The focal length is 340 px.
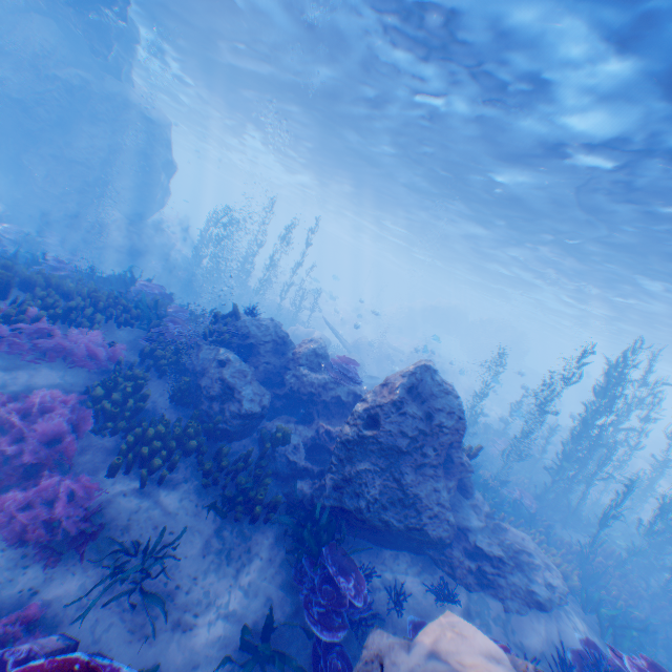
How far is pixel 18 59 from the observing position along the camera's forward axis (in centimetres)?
1638

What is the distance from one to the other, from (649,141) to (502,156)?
4.93 metres

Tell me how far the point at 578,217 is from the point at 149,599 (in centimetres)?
1963

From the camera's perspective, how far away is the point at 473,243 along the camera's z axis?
27094mm

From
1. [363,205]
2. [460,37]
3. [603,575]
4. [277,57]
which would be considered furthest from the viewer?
[363,205]

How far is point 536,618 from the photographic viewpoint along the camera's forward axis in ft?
23.0

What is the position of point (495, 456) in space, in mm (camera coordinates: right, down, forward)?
(8411, 6357, 17766)

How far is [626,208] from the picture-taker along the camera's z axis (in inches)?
507

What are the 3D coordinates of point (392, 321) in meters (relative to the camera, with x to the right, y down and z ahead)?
(7.29, -1.84, 43.62)

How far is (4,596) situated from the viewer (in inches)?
189

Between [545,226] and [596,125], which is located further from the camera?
[545,226]

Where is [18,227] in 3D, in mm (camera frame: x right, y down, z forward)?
(-15583, -5332, 16484)

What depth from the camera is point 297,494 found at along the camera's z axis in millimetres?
7504

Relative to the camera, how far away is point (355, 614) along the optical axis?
6.05m

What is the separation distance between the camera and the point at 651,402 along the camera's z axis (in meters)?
15.9

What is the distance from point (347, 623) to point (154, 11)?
77.6ft

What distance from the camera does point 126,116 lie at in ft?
62.5

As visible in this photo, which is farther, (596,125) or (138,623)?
(596,125)

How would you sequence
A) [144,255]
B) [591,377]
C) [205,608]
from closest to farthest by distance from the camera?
[205,608] → [144,255] → [591,377]

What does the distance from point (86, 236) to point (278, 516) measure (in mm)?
20785

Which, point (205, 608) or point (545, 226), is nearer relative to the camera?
point (205, 608)

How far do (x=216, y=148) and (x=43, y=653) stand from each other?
149 feet

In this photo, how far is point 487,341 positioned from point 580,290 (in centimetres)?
1856
